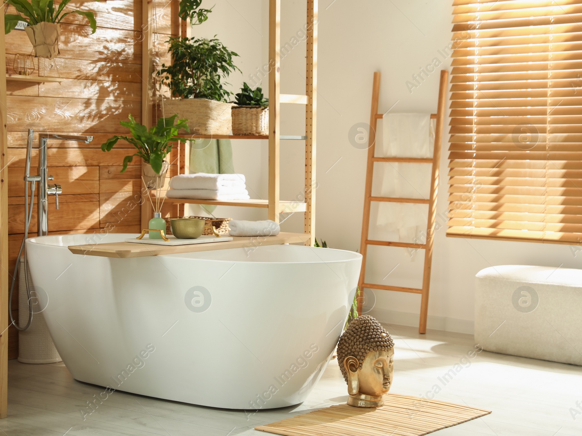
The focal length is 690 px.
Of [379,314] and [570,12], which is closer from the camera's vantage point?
[570,12]

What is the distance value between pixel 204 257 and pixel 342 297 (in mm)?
711

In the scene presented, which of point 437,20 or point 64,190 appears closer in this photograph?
point 64,190

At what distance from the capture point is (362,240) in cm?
474

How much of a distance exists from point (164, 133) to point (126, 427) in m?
1.53

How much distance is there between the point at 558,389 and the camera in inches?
129

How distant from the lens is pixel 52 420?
271 cm

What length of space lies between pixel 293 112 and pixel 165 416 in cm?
292

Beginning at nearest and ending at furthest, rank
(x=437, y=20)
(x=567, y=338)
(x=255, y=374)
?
(x=255, y=374)
(x=567, y=338)
(x=437, y=20)

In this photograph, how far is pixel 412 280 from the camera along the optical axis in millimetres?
4666

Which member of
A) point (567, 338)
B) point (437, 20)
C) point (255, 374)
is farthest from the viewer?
point (437, 20)

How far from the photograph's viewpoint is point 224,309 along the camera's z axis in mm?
2680

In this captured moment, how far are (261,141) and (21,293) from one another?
2.26 metres

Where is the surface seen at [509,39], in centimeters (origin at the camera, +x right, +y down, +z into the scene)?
(135, -111, 428)

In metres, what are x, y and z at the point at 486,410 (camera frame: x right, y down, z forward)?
(0.82, 0.81, 2.91)

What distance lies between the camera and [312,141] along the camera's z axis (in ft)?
12.7

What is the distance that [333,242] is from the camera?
5.02m

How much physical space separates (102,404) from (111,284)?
0.52 metres

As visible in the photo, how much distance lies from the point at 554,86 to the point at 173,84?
89.4 inches

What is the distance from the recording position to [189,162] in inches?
175

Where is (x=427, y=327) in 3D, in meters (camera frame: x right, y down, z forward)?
(0.92, 0.73, 4.63)

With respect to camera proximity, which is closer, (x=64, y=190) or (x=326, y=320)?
(x=326, y=320)

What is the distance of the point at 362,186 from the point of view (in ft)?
16.0
